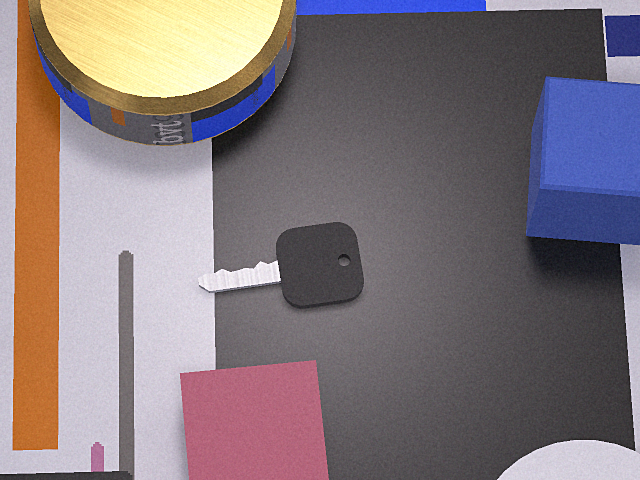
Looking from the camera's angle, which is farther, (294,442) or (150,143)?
(150,143)

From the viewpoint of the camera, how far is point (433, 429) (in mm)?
745

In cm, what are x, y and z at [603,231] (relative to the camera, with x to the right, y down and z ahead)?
(8.9, -0.3, 75.5)

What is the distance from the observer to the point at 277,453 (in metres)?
0.713

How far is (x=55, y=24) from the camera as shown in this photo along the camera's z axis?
75.0 centimetres

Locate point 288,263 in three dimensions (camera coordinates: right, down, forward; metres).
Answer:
(-0.010, 0.007, 0.759)

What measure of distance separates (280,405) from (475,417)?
0.067 meters

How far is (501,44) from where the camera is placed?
0.788 metres

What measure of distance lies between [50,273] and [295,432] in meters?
0.101

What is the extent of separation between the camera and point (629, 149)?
72.7 cm

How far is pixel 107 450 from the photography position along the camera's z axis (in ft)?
2.431

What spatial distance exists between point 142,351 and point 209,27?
104 millimetres

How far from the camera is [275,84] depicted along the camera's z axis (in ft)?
2.536

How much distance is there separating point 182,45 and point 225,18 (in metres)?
0.016

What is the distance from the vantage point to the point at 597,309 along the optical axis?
0.758m
